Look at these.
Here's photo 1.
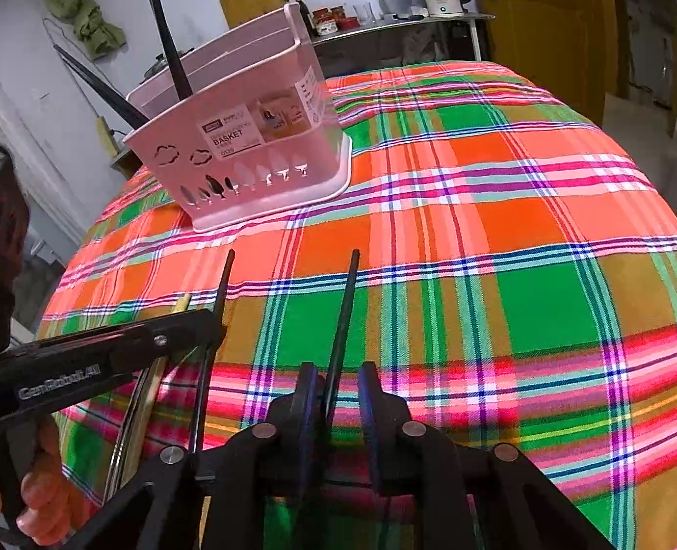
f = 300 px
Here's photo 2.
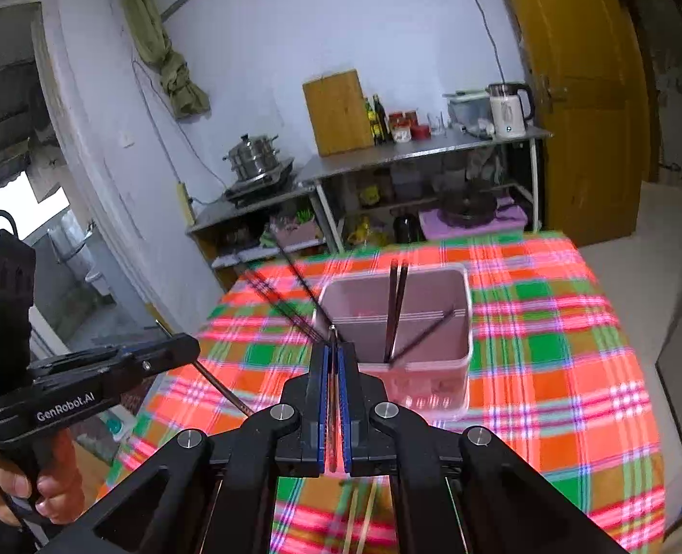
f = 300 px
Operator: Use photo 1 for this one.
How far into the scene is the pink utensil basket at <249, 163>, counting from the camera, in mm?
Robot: 196mm
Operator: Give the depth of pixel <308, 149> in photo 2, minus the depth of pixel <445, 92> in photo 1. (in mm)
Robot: 1362mm
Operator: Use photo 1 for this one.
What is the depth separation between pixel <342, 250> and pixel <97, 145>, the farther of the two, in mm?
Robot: 834mm
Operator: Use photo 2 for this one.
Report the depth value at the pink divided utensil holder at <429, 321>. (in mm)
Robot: 269mm
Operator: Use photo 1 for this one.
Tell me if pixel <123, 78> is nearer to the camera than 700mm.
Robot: no
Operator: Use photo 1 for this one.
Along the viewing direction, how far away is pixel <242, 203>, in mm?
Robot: 225mm
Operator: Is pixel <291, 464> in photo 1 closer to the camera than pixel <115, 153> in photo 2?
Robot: yes
